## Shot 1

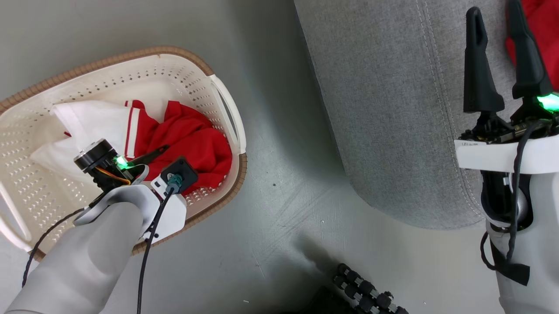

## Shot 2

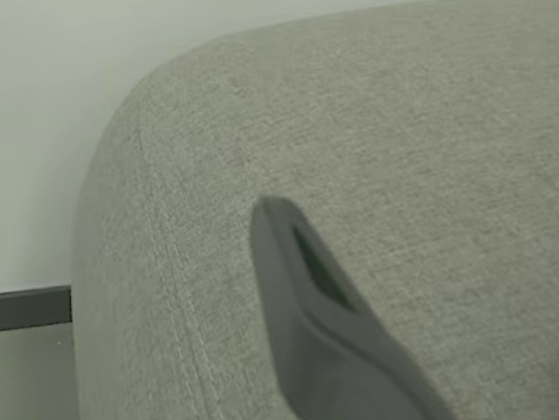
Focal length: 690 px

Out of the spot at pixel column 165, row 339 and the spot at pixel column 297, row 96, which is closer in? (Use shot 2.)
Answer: spot at pixel column 165, row 339
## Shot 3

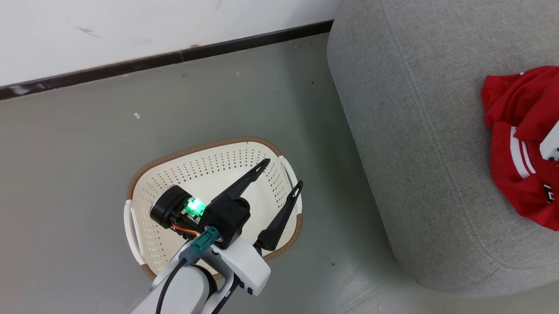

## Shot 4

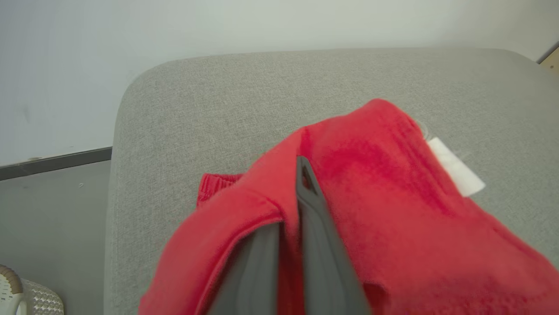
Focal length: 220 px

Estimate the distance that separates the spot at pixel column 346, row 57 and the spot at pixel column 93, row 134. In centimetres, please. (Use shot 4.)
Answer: 61.7
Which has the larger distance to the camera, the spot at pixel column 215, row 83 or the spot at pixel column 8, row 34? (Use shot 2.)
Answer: spot at pixel column 8, row 34
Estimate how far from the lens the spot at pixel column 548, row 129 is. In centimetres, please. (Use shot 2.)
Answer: 25.2
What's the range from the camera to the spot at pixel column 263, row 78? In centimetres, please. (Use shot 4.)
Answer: 20.8
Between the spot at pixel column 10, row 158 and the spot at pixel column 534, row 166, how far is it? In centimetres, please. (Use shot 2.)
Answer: 35.6
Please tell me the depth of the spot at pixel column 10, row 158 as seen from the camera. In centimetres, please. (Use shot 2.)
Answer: 47.2
